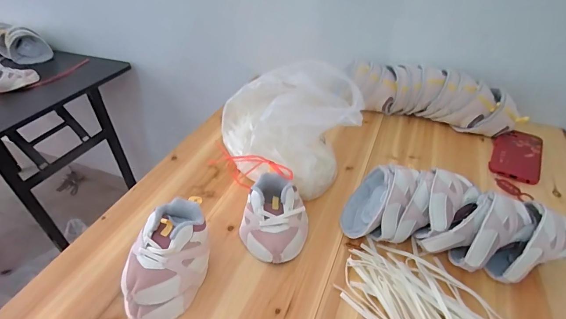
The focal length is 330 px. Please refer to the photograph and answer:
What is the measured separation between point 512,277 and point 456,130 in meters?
0.397

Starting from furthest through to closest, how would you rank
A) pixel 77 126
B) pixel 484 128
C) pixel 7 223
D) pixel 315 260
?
pixel 7 223 → pixel 77 126 → pixel 484 128 → pixel 315 260

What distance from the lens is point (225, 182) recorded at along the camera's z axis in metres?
0.603

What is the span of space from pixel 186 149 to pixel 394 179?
0.428m

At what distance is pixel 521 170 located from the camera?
60.6 centimetres

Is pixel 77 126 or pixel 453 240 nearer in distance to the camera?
pixel 453 240

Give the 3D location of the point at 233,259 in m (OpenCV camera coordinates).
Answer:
(-0.073, 0.146, 0.479)

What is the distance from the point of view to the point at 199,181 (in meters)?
0.614

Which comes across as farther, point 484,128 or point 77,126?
point 77,126

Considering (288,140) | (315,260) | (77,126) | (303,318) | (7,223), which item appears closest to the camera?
(303,318)

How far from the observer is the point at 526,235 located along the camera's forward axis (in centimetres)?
42.0

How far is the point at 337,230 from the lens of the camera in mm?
511

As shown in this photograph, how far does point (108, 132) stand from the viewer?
125.9cm

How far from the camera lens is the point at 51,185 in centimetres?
174.5

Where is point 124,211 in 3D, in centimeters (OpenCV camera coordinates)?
(-27.3, 9.0, 56.1)

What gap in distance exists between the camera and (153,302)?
400 mm

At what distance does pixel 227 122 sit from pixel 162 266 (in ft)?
1.181

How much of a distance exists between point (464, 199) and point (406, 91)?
343 millimetres

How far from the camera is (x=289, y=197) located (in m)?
0.495

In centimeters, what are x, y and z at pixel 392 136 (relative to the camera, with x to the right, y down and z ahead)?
(24.1, -5.0, 71.5)

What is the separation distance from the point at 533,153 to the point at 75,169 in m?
2.034

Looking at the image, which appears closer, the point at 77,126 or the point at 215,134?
the point at 215,134

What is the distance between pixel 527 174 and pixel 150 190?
69.2 cm
